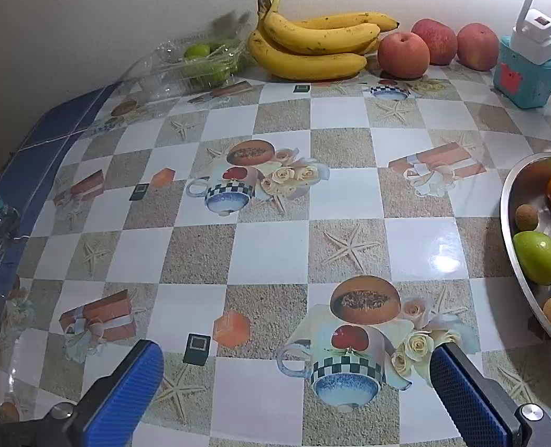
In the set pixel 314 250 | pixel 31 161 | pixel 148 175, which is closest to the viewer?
pixel 314 250

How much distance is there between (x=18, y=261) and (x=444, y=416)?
50.6 cm

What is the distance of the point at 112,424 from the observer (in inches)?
2.60

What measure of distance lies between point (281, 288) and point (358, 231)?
82 mm

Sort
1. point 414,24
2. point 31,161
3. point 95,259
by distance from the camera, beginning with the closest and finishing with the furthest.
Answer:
point 95,259 < point 414,24 < point 31,161

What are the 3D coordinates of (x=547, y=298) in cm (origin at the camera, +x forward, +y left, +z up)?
(19.4, -22.9, -5.9)

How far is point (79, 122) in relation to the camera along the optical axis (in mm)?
511

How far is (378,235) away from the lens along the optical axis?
26.3 centimetres

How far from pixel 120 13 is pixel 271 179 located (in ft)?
1.595

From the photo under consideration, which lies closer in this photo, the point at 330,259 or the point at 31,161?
the point at 330,259

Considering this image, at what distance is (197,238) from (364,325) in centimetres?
16.8

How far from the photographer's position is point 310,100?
38.3 cm

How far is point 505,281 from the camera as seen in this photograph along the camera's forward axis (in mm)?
215

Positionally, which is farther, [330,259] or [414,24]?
[414,24]

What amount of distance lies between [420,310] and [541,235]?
4.96 inches

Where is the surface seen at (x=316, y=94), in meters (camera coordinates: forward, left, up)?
(0.390, -0.051, 0.168)

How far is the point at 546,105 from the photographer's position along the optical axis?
333 mm

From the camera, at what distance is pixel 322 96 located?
38.5 cm

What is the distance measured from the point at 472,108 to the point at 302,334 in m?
0.346

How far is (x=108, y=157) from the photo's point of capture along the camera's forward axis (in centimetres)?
40.2

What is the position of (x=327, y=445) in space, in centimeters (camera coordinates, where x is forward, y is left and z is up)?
(17.5, -3.3, -14.7)

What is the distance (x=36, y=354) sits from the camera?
25.1 centimetres

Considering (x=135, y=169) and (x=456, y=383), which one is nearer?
(x=456, y=383)
